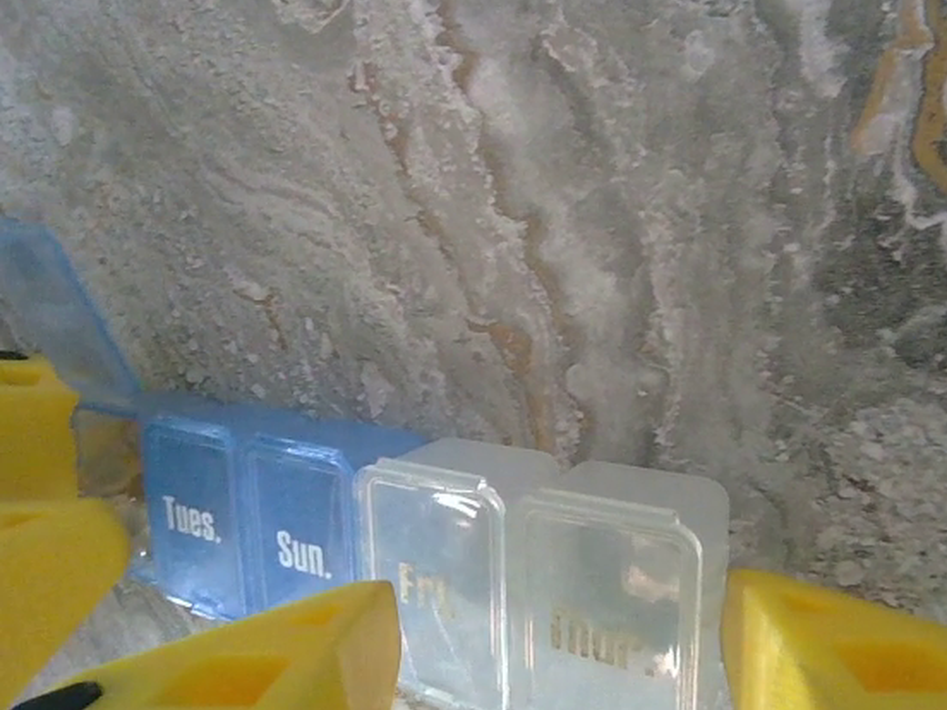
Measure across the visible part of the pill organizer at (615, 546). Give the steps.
Real span: about 3.0 cm
Opposite edges: (509, 607), (719, 620)
Span in pixels = sqrt((719 - 509)^2 + (620 - 607)^2) = 210 px
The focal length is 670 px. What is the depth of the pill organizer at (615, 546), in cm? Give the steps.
Distance = focal length * real span / span in pixels = 670 * 3.0 / 210 = 9.6 cm
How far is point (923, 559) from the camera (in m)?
0.09
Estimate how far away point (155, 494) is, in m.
0.14
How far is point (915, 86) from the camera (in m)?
0.09
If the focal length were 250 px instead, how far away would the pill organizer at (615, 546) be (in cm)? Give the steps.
Distance = focal length * real span / span in pixels = 250 * 3.0 / 210 = 3.6 cm
